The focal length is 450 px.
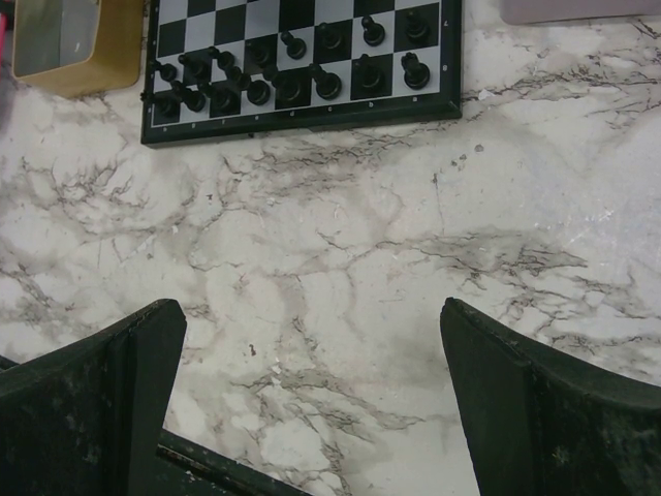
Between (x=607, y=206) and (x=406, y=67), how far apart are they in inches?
6.20

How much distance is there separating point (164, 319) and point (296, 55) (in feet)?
0.898

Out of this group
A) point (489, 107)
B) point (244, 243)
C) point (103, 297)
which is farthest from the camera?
point (103, 297)

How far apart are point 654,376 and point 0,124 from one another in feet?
2.194

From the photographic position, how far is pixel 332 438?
33.5cm

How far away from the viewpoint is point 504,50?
0.307m

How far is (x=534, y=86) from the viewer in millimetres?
298

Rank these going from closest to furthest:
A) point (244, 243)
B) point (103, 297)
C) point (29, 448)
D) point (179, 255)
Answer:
point (29, 448), point (244, 243), point (179, 255), point (103, 297)

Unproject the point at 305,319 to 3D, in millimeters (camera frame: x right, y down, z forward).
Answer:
(-20, 56, 350)

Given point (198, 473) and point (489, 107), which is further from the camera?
point (198, 473)

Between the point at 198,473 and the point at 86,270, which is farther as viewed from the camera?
the point at 86,270

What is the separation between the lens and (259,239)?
37.1 cm

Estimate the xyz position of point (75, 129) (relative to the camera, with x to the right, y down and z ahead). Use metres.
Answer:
(-0.268, -0.125, 0.467)

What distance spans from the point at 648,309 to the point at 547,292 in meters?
0.055

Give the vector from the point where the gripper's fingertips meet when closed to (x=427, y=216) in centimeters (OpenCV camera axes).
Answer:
(7.5, -4.2, 17.1)

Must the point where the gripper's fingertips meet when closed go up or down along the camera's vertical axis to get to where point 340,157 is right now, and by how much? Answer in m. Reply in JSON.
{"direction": "up", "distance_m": 0.090}

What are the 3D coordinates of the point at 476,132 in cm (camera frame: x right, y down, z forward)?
(10.1, -7.9, 31.0)

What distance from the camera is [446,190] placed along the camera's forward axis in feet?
1.036

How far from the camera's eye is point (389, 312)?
0.325m

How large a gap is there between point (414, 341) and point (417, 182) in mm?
113

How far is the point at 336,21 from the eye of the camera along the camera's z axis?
0.339 m

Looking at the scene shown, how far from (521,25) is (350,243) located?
0.623 feet

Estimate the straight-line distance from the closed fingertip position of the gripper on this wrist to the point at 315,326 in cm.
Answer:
20.2

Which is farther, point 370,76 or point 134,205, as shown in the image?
point 134,205

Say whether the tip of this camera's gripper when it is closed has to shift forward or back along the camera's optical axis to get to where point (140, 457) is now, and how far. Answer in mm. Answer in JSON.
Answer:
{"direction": "back", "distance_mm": 34}

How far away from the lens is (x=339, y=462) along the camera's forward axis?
33.2 centimetres

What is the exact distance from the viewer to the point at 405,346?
1.047 feet
